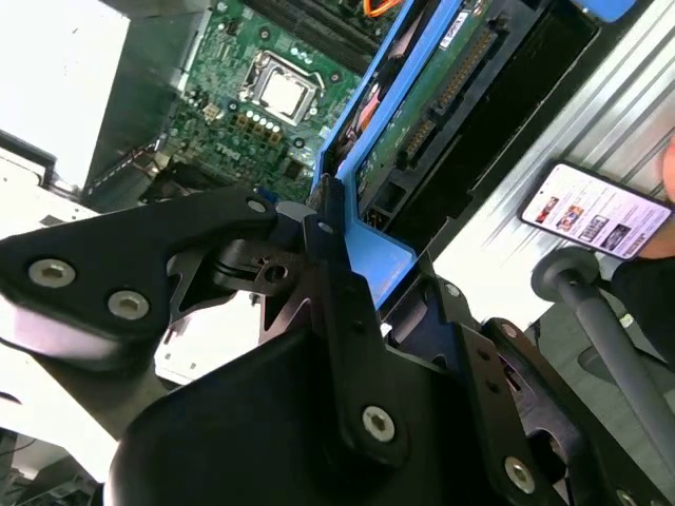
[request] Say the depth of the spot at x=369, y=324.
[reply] 8.4 centimetres
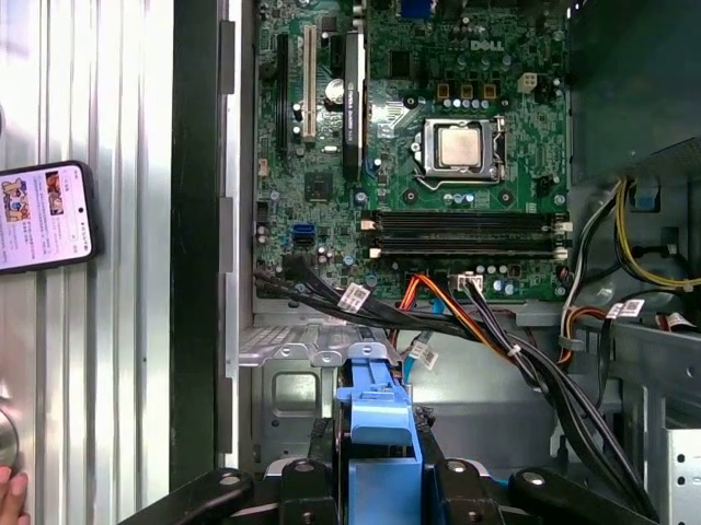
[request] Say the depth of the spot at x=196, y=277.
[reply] 17.5 centimetres
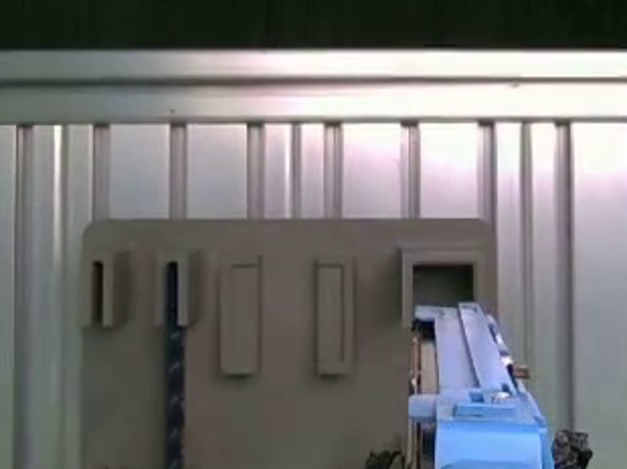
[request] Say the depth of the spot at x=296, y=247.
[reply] 40.9 centimetres
